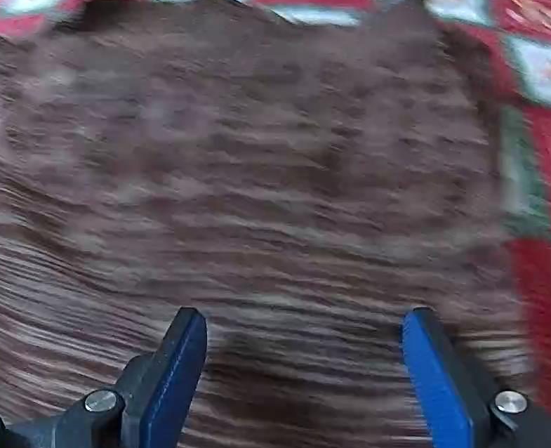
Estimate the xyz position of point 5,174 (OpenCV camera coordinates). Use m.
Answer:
(-0.138, -0.023, 0.188)

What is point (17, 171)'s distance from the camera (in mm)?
188

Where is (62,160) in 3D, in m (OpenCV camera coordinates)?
(-0.104, -0.030, 0.190)

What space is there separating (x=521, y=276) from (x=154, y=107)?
0.18 meters

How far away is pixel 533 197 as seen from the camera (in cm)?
16.1

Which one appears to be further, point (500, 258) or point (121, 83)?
point (121, 83)

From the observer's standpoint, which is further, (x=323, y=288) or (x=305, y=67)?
(x=305, y=67)

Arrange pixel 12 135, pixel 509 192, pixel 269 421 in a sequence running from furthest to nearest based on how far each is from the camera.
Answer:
pixel 12 135 → pixel 509 192 → pixel 269 421

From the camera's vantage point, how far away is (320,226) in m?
0.15

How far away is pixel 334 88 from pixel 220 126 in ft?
0.18

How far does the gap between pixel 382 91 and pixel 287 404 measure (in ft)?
0.46

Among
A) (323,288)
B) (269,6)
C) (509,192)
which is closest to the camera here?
(323,288)

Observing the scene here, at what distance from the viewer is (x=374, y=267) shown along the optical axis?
0.14 meters

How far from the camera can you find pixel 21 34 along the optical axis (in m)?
0.30

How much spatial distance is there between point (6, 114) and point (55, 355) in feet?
0.53

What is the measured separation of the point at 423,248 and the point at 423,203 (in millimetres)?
20

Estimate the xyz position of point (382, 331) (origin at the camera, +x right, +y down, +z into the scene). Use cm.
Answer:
(3.2, 3.3, 12.4)

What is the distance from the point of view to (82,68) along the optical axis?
0.23 m

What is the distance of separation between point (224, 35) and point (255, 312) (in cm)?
17.2

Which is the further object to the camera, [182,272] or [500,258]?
[182,272]

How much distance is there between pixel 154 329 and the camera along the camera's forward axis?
0.450 feet

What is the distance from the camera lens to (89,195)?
0.584ft

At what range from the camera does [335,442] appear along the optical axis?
107mm
